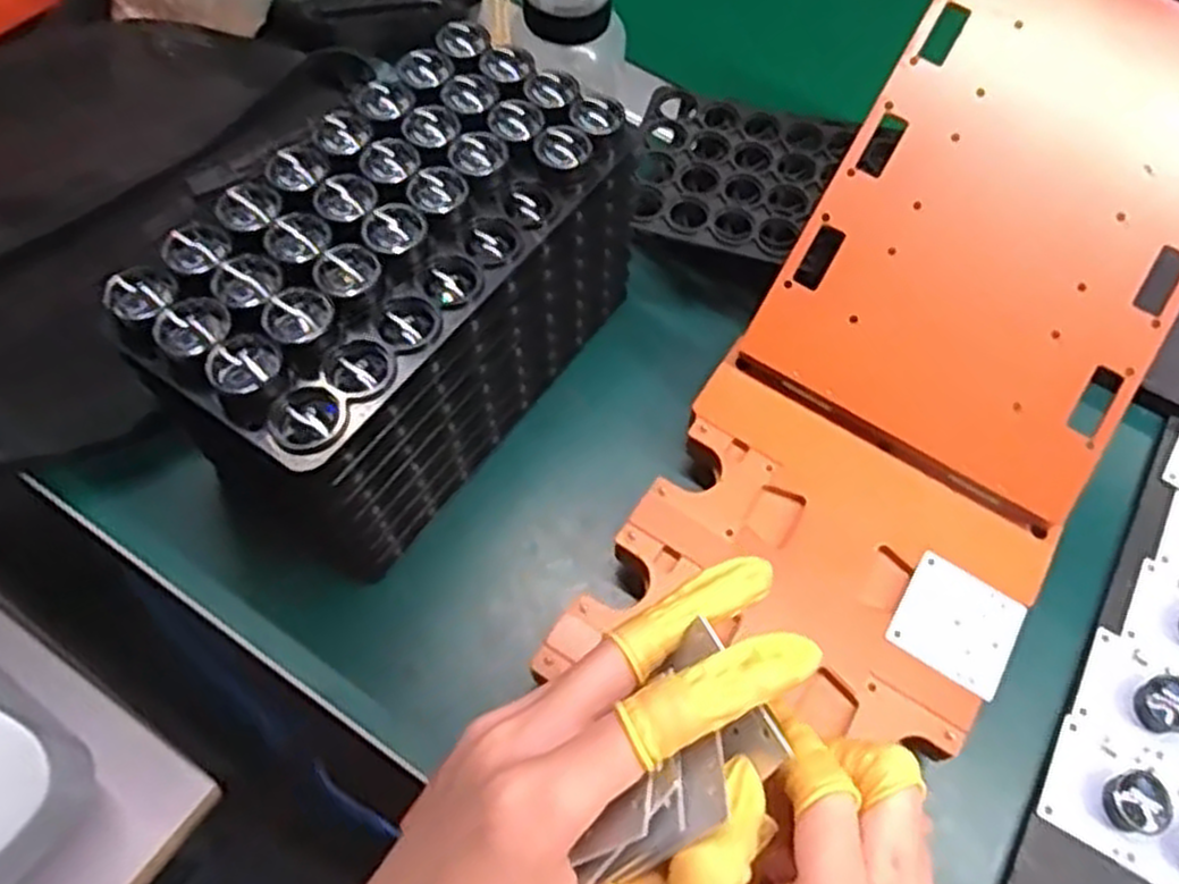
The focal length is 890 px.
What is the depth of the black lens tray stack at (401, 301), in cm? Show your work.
Edge pixels: (568, 78), (221, 475)
Real span ≈ 22.5 cm
Span in the image = √((568 − 221)² + (475 − 78)²) = 527 px
Depth = focal length × real span ÷ span in the image = 890 × 22.5 ÷ 527 = 38.0 cm
